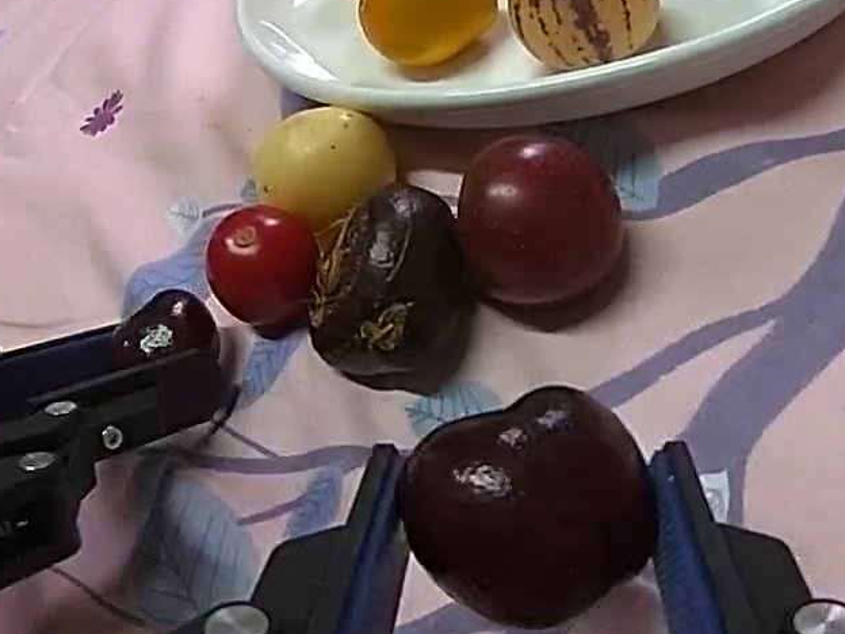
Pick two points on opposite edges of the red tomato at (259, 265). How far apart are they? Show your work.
Real size ≈ 3.0 cm
Opposite edges: (248, 324), (272, 207)
Size in the image = √((272 − 248)² + (324 − 207)²) = 119 px
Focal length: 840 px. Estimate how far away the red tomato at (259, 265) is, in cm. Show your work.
Distance from the camera = focal length × real size ÷ size in the image = 840 × 3.0 ÷ 119 = 21.2 cm
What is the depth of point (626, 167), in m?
0.218
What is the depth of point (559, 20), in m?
0.215
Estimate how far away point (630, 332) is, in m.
0.187
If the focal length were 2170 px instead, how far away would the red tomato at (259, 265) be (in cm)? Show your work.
Distance from the camera = focal length × real size ÷ size in the image = 2170 × 3.0 ÷ 119 = 54.7 cm
